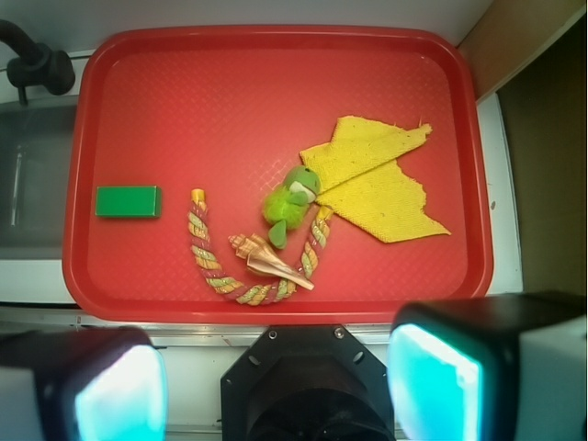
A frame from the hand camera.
Would a 0.07m slot accommodate the small matte dark-green brick-shaped block at (130, 201) widthwise?
yep
Compute the real length of the small matte dark-green brick-shaped block at (130, 201). In m, please. Tell me briefly.
About 0.064m.
Edge to edge, how wide is the red plastic tray at (277, 64)? In m, please. Tell me briefly.
I'd put it at 0.410m.
What depth does the camera see the red plastic tray at (277, 64) at? In m, please. Tell me briefly.
Approximately 0.312m.
